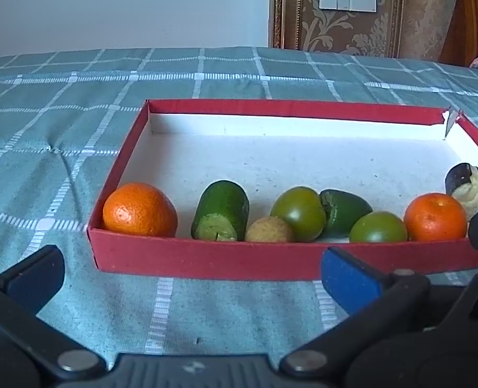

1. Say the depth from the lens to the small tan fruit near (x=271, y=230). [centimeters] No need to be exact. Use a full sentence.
The range from the camera to the small tan fruit near (x=271, y=230) is 21 centimetres.
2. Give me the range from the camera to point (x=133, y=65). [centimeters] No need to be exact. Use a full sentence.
From where the picture was taken, point (x=133, y=65) is about 55 centimetres away.
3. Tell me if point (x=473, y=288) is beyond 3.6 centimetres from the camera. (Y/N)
Y
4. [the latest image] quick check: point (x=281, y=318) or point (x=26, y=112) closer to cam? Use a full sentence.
When point (x=281, y=318) and point (x=26, y=112) are compared by distance to the camera, the closer is point (x=281, y=318).
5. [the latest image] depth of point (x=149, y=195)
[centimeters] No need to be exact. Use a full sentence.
The z-distance from the camera to point (x=149, y=195) is 21 centimetres.
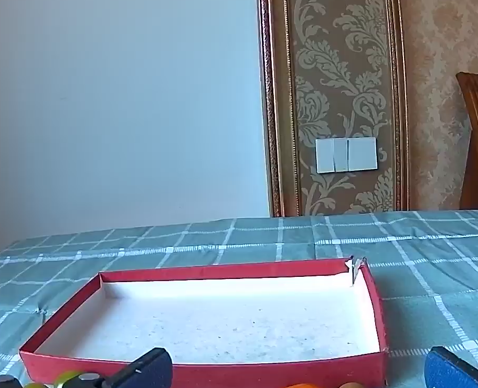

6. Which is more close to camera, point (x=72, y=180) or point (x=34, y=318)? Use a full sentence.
The nearer to the camera, of point (x=72, y=180) and point (x=34, y=318), is point (x=34, y=318).
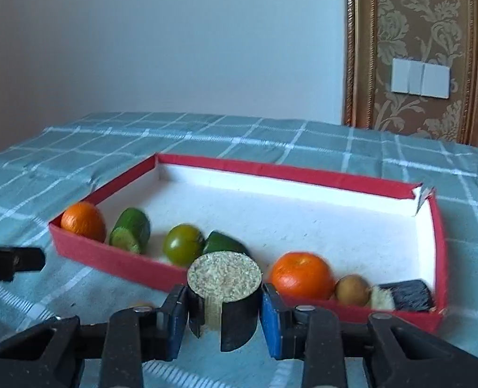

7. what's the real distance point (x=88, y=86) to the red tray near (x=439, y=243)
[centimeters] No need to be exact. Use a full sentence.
distance from point (x=88, y=86) to the red tray near (x=439, y=243) is roughly 102 centimetres
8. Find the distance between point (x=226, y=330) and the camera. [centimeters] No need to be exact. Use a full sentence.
Point (x=226, y=330) has a depth from the camera of 12 centimetres.
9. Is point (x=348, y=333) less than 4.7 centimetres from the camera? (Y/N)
N
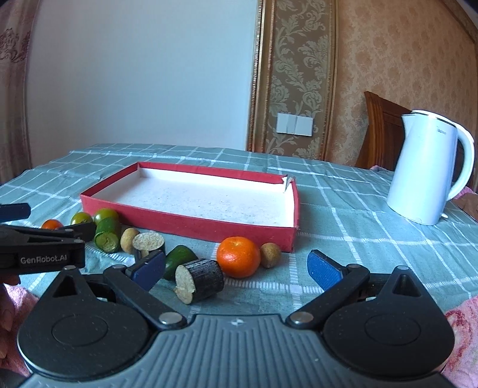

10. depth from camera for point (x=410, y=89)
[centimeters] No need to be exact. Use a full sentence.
The z-distance from the camera to point (x=410, y=89) is 99 centimetres.
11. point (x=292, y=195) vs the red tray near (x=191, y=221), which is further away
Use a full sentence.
Between the red tray near (x=191, y=221) and point (x=292, y=195), the one that lies farther from the camera is point (x=292, y=195).
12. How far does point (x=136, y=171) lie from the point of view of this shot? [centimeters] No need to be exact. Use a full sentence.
Along the camera's viewing axis, point (x=136, y=171) is 44 centimetres out.
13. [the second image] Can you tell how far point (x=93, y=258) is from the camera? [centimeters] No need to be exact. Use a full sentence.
Point (x=93, y=258) is at a depth of 64 centimetres.
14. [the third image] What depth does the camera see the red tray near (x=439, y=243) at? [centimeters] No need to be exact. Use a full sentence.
The red tray near (x=439, y=243) appears at a camera distance of 24 centimetres.
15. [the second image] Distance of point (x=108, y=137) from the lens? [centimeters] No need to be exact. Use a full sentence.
Along the camera's viewing axis, point (x=108, y=137) is 98 centimetres out.
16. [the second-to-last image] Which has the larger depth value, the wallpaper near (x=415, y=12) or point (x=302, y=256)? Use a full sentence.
Given the wallpaper near (x=415, y=12) and point (x=302, y=256), the farther one from the lens is the wallpaper near (x=415, y=12).
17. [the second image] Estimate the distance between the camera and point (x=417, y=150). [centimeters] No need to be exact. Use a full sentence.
Point (x=417, y=150) lies at roughly 109 centimetres from the camera.
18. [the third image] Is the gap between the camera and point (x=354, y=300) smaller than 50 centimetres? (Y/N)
Y
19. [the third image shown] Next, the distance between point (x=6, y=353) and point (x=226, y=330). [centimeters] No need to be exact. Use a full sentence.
A straight line from point (x=6, y=353) to point (x=226, y=330) would be 7 centimetres long.
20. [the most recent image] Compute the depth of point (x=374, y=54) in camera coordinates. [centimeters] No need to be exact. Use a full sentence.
The distance from the camera to point (x=374, y=54) is 89 centimetres.
